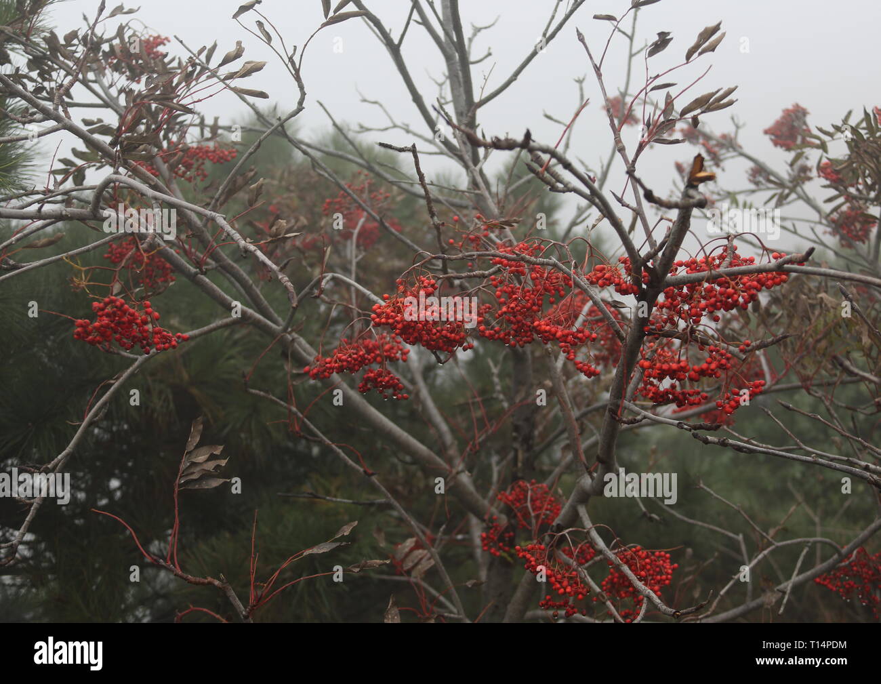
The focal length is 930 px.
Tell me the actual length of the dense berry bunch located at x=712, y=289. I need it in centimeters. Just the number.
13.0
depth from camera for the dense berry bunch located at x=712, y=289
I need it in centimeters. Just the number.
86.1
